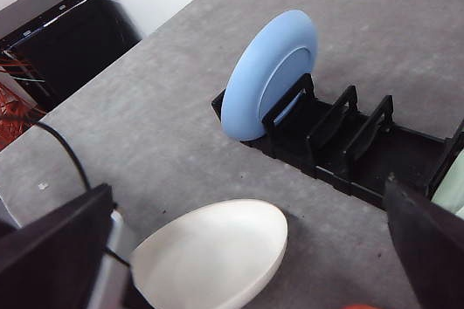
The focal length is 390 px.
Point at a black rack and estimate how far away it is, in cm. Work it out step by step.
Pixel: (349, 149)
Edges: (263, 119), (448, 168)
Apparent size = sqrt((448 - 263)^2 + (168 - 119)^2) = 191 px
True size: about 22.6 cm
Distance from the camera = focal length * true size / apparent size = 390 * 22.6 / 191 = 46.1 cm
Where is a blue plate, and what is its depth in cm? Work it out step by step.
Pixel: (280, 53)
Edges: (224, 131), (309, 18)
Apparent size = sqrt((309 - 224)^2 + (131 - 18)^2) = 141 px
True size: about 18.5 cm
Distance from the camera = focal length * true size / apparent size = 390 * 18.5 / 141 = 51.2 cm
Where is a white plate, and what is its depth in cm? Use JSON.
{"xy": [211, 259], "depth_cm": 48.3}
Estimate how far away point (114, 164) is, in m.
0.684
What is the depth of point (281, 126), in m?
0.570
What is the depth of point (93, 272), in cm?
10.8
